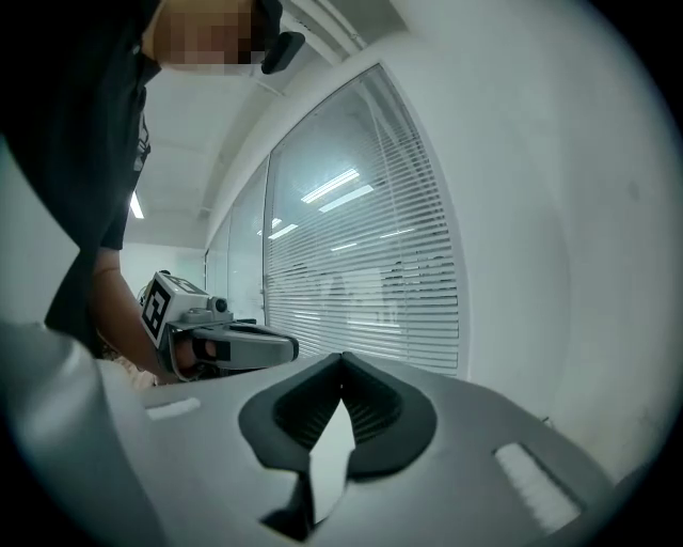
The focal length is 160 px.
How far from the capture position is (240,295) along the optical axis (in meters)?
1.39

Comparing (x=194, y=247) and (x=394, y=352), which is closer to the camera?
(x=394, y=352)

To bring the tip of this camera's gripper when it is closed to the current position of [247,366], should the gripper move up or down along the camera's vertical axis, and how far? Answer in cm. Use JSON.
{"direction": "down", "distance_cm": 3.2}

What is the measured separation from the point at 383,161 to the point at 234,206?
206.8cm

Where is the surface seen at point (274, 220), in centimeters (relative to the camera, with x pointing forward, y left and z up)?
(102.7, 45.8, 35.0)

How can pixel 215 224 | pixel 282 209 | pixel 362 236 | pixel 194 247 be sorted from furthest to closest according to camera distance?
1. pixel 194 247
2. pixel 215 224
3. pixel 282 209
4. pixel 362 236

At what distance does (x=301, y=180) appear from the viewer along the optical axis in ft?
2.86

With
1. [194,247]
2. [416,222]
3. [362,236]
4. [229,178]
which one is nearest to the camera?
[416,222]

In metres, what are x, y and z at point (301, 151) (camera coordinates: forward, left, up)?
(0.912, 0.269, 0.805)

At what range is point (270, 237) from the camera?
104.6 cm

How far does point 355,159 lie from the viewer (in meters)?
0.63

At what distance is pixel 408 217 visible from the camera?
49.3 cm

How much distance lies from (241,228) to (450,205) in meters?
1.78

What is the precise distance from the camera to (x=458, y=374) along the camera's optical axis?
0.35 metres

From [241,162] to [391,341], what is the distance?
2.79 meters

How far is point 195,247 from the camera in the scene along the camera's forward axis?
3271 mm

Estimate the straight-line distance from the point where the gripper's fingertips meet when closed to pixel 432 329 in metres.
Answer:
0.44

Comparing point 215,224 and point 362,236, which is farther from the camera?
point 215,224

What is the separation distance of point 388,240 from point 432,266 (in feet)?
0.55

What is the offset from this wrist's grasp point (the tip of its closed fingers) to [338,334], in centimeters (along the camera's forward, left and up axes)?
(53.2, 0.6, -20.7)

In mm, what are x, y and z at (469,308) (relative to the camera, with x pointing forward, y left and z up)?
(367, -346, -99)

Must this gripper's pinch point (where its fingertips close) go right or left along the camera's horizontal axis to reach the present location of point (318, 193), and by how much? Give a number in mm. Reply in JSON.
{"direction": "left", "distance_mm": 111}

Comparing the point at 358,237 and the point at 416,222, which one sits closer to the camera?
the point at 416,222

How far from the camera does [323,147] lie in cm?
77.2

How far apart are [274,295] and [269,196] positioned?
30.20 inches

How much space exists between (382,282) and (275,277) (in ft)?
2.30

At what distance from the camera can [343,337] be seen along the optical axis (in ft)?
2.05
